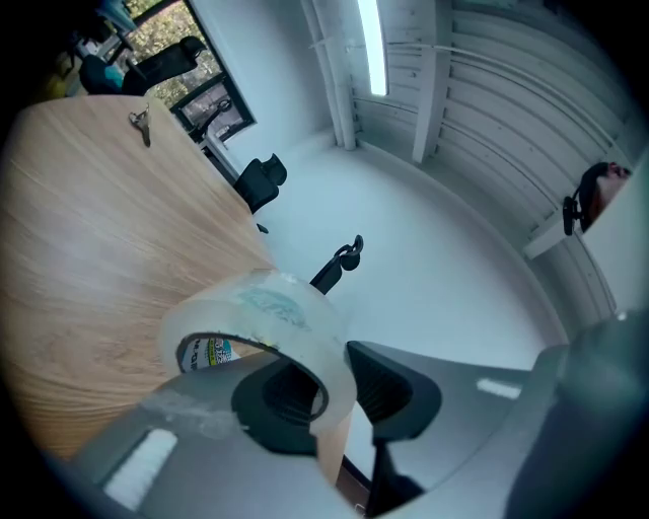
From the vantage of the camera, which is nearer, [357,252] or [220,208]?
[220,208]

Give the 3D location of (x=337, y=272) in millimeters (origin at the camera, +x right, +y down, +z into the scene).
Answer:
(59, 64, 907)

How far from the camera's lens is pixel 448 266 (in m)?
1.176

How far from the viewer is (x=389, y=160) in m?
1.785

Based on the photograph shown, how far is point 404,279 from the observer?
123.8cm

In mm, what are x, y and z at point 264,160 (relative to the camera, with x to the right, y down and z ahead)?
(-1006, -1611, 2082)

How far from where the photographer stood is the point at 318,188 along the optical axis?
6.053 ft

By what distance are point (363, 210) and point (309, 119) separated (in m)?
1.879

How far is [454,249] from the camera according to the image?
1.209m

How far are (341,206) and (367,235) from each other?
0.484m

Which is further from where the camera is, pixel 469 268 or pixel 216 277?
pixel 469 268

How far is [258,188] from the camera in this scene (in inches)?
47.39

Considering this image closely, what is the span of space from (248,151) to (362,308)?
102.82 inches

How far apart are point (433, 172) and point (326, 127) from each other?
1929 millimetres

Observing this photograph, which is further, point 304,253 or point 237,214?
point 304,253

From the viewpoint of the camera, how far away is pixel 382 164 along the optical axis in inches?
70.37

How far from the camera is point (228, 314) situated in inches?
2.56
